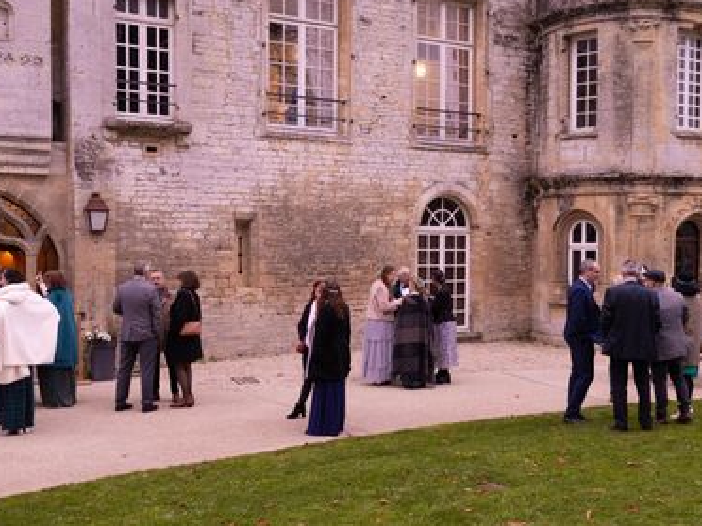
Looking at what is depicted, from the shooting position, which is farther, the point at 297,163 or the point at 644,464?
the point at 297,163

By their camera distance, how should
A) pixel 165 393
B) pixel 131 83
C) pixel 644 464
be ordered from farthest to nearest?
pixel 131 83
pixel 165 393
pixel 644 464

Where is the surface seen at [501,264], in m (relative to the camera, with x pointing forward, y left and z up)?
(19.57, -3.10, -0.04)

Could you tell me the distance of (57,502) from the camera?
7294 mm

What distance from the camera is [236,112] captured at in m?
16.3

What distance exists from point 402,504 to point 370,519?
1.46 ft

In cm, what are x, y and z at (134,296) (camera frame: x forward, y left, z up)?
(1125, 251, -40)

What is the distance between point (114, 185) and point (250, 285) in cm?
290

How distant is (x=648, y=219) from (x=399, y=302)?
286 inches

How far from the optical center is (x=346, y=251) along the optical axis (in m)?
17.6

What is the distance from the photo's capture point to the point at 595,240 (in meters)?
18.9

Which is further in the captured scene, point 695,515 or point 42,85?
point 42,85

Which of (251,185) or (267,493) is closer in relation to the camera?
(267,493)

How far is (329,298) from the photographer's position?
32.0ft

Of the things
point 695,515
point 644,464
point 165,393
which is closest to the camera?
point 695,515

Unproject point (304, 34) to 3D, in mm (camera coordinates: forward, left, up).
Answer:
(17429, 832, 4139)

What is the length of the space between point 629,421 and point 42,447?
6.07m

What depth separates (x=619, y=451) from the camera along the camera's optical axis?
875cm

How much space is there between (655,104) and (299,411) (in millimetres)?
10792

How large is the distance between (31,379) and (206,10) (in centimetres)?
805

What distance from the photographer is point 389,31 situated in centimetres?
1798

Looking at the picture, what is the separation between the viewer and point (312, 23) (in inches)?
687

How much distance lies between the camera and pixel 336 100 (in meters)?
17.6
